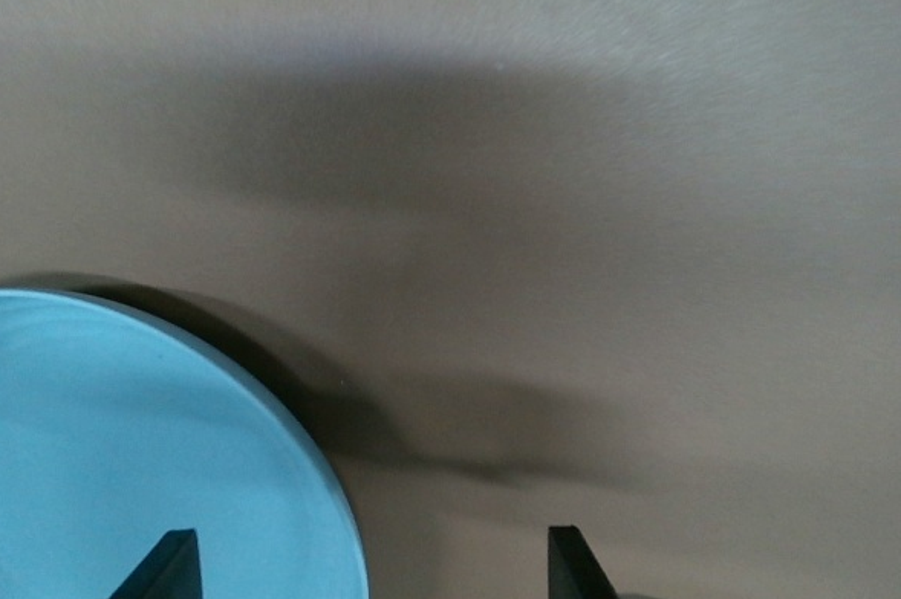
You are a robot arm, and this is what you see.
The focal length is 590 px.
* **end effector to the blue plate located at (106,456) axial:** 2 inches
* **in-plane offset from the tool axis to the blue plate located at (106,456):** 4 inches to the left, 0 inches up
